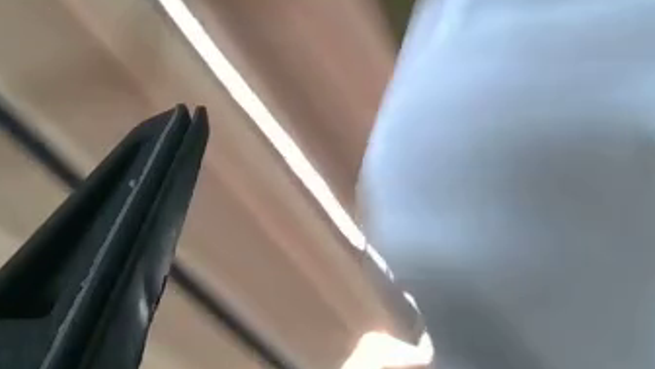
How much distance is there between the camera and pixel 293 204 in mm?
1023

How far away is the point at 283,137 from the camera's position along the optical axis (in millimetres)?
927

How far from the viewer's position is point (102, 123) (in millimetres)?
890

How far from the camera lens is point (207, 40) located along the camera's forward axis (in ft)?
2.646

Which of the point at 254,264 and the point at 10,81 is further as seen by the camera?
the point at 254,264

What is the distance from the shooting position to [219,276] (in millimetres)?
1092

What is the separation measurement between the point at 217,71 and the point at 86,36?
16.6cm

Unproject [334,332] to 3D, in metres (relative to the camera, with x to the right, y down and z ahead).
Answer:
(0.015, 0.288, 1.286)

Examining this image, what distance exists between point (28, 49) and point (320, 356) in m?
0.781

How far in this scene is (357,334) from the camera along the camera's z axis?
1.323 m

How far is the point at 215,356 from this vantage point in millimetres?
1264

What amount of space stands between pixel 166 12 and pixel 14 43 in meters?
0.186

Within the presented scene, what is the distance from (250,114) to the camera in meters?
0.888

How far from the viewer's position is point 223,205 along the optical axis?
1.041m

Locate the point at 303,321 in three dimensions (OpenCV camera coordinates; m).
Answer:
(-0.044, 0.253, 1.233)

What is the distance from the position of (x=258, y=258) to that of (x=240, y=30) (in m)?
0.439

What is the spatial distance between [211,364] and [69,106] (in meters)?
0.614

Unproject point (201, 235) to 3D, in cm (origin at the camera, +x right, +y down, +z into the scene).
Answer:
(-19.6, 7.7, 104.0)

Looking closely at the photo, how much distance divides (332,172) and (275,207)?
4.60 inches
